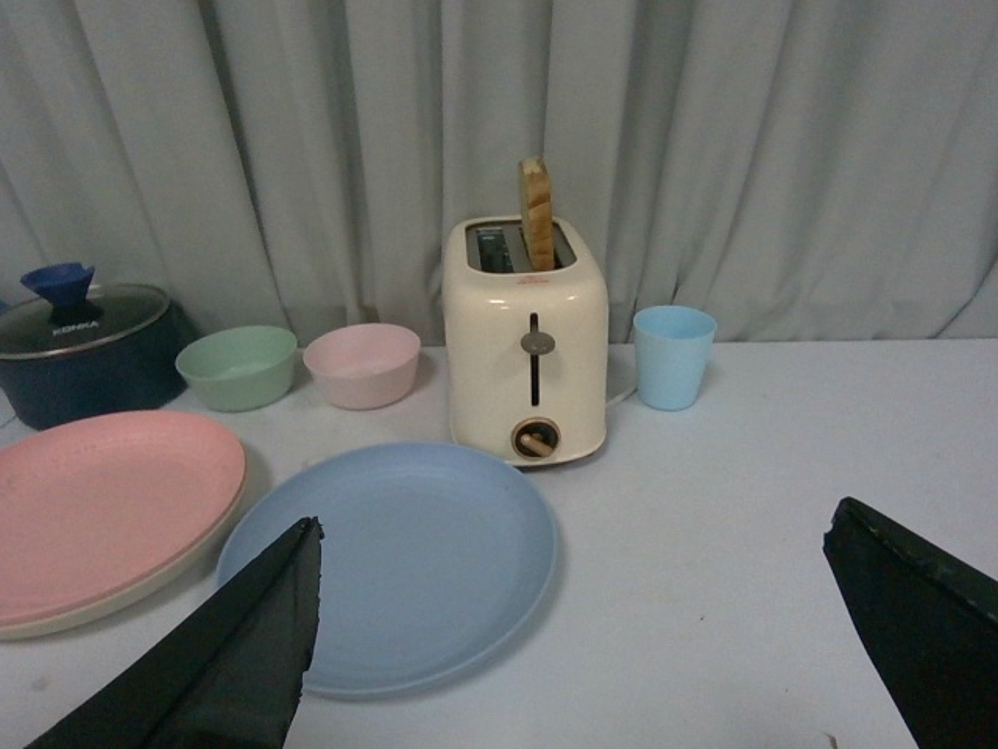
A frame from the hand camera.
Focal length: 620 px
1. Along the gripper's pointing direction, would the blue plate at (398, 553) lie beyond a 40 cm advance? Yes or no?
no
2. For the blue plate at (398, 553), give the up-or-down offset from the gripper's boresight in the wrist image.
down by 25.8 cm
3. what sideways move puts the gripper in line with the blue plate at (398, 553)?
left by 8.1 cm
